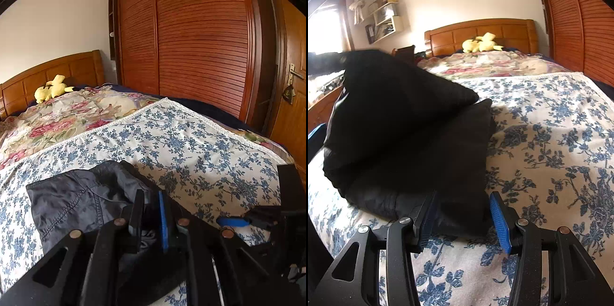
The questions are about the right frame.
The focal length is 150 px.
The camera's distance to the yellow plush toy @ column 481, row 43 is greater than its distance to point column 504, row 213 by 1.19 m.
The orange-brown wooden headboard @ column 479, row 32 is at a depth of 1.30 m.
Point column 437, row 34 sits 1.43 m from the camera.
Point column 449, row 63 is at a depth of 1.23 m.
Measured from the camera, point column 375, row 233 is 0.06 m away.
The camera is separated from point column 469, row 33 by 1.34 m.
